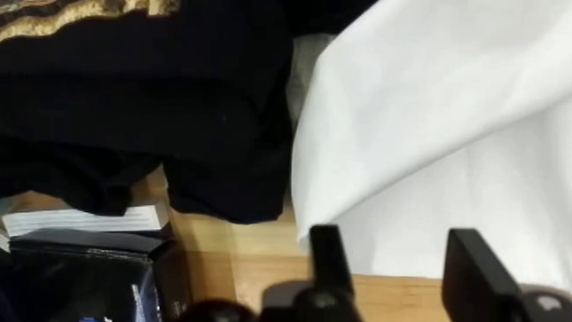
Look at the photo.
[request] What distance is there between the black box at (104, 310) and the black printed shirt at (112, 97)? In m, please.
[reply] 0.205
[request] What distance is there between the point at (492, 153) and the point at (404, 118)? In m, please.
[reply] 0.088
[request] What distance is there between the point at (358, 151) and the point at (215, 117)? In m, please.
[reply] 0.078
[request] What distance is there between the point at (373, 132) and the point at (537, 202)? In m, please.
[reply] 0.124
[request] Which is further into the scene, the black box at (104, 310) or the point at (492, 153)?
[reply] black box at (104, 310)
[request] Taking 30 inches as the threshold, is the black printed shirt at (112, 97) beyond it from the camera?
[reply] no
